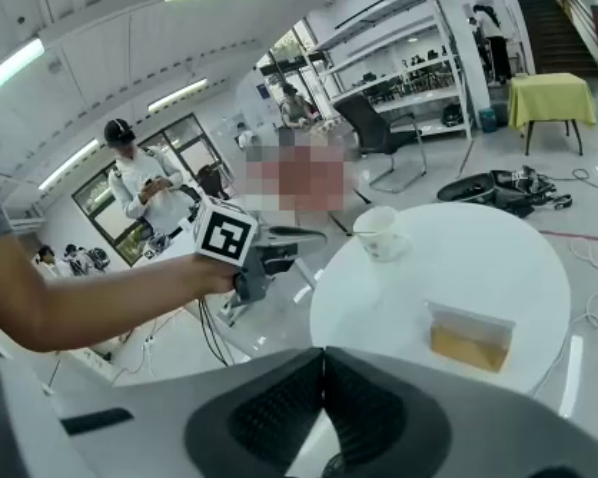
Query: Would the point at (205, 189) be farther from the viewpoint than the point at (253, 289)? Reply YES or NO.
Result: YES
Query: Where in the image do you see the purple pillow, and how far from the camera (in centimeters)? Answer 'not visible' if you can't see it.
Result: not visible
